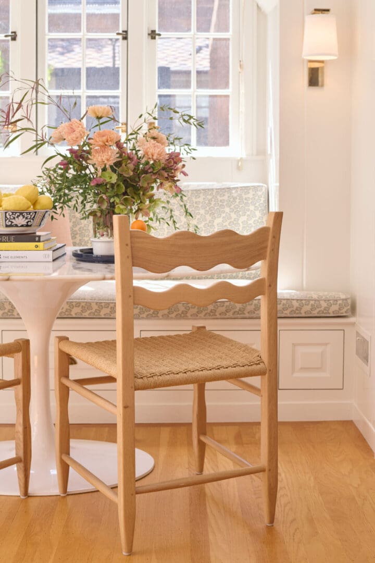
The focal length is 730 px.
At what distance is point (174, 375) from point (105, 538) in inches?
21.0

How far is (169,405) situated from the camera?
3.28 meters

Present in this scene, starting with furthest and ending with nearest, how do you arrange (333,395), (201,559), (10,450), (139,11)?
(139,11) > (333,395) > (10,450) > (201,559)

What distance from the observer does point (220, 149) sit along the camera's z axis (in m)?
4.21

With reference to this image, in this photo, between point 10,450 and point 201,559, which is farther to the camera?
point 10,450

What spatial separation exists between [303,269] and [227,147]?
3.42ft

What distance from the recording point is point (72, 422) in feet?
10.7

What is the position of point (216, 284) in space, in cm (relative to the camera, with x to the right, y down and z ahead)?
(8, 1, 204)

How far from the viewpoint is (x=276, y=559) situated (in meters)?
1.98

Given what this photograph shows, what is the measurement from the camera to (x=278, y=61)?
3.52 meters

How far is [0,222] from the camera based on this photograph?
90.1 inches

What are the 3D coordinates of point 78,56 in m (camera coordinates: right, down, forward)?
(-0.62, -1.29, 4.20)

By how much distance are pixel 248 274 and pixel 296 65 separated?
1.05 meters

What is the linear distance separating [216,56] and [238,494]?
2664 mm

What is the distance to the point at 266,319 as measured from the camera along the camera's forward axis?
7.04 feet

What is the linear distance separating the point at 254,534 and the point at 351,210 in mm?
1794

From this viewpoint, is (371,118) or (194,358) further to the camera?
(371,118)

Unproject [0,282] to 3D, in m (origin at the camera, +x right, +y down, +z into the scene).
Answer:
(-0.60, 0.00, 2.35)

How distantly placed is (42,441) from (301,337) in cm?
128

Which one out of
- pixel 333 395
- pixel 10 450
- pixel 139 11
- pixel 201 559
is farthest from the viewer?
pixel 139 11

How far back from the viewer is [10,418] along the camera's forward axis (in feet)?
10.6

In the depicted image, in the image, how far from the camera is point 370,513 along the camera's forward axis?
230cm
